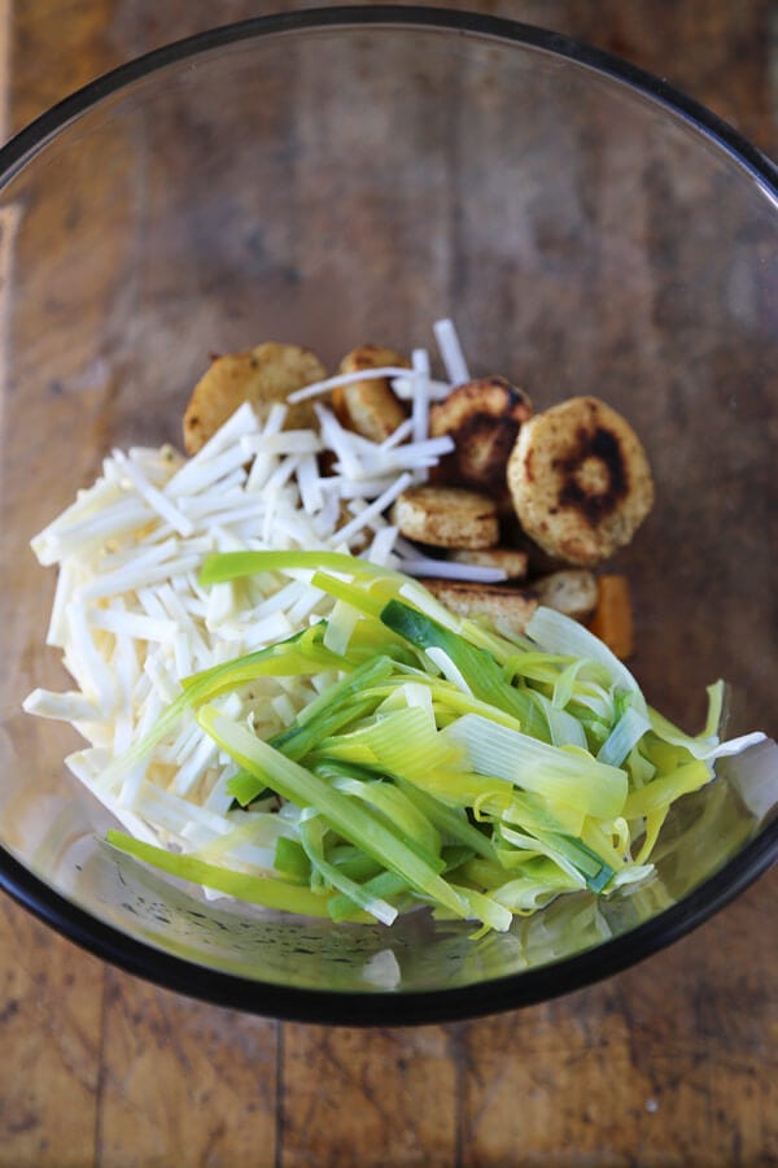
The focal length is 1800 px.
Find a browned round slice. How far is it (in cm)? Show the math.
Location: (580, 480)
Edge pixels: (571, 399), (590, 566)
Apparent size = √((590 − 571)² + (566 − 399)²) = 168 px
Actual size ≈ 5.1 cm
Distance = focal length × actual size / apparent size = 1800 × 5.1 / 168 = 54.6 cm
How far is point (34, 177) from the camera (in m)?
0.546
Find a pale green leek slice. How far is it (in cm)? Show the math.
Location: (330, 807)
Edge pixels: (200, 711), (467, 909)
Apparent size = √((467 − 200)² + (909 − 711)²) = 332 px
Actual size ≈ 8.9 cm
Distance = focal length × actual size / apparent size = 1800 × 8.9 / 332 = 48.3 cm
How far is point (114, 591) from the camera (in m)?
0.536
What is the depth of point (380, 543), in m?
0.538
